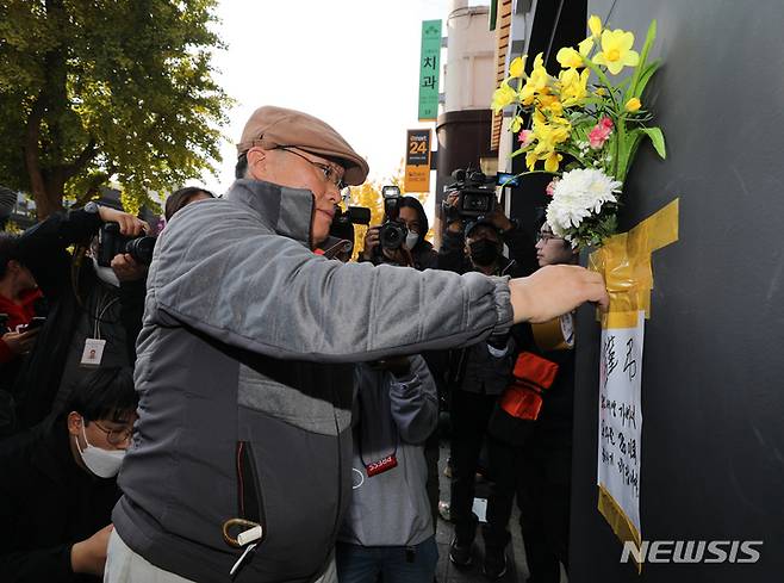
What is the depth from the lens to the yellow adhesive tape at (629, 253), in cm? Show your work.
Opposite edges: (678, 199), (602, 321)
True size across the view ≈ 37.8 cm
Size in pixels = √((678 - 602)² + (321 - 199)²) = 144 px
Focal length ≈ 570 px
Depth = focal length × true size / size in pixels = 570 × 37.8 / 144 = 149.6 cm
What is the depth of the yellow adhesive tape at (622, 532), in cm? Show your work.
Opposite edges: (598, 488), (641, 556)
True size across the view ≈ 22.0 cm
Size in pixels = √((641 - 598)² + (556 - 488)²) = 80 px
Depth = focal length × true size / size in pixels = 570 × 22.0 / 80 = 156.8 cm
